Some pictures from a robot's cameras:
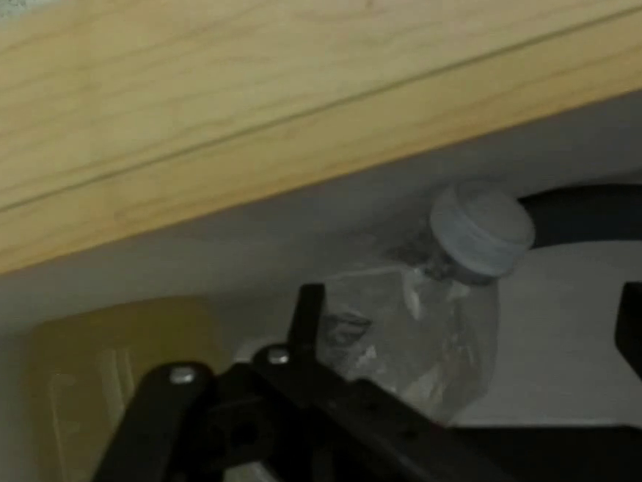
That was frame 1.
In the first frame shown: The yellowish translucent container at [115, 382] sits 9.4 inches from the camera.
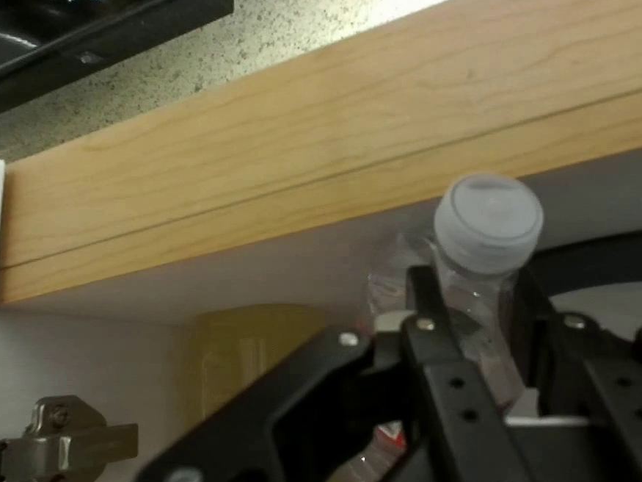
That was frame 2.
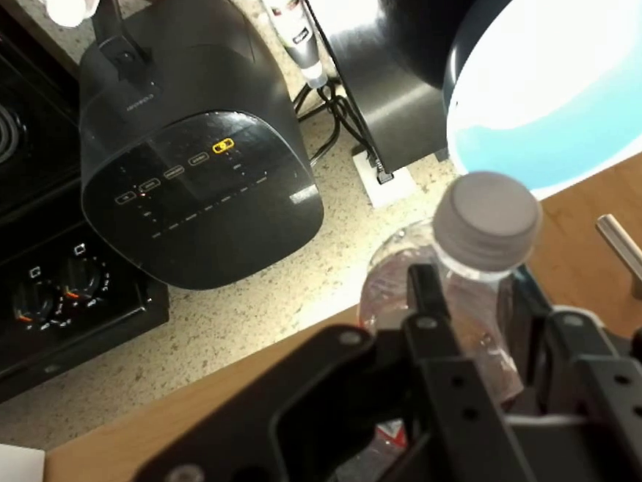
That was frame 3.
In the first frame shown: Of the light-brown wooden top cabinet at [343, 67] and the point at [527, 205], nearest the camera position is the light-brown wooden top cabinet at [343, 67].
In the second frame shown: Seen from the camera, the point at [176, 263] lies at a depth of 8.4 inches.
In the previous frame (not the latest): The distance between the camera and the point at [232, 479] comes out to 3.3 inches.
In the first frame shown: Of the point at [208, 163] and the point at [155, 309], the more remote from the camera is the point at [155, 309].
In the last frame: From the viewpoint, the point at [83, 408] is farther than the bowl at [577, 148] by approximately 8.7 inches.
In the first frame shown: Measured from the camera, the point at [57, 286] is 7.0 inches away.
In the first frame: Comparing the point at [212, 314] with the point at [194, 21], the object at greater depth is the point at [212, 314].
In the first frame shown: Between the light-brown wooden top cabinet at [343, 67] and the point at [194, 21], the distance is 1.5 inches.
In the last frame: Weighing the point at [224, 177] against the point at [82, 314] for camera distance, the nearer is the point at [224, 177].
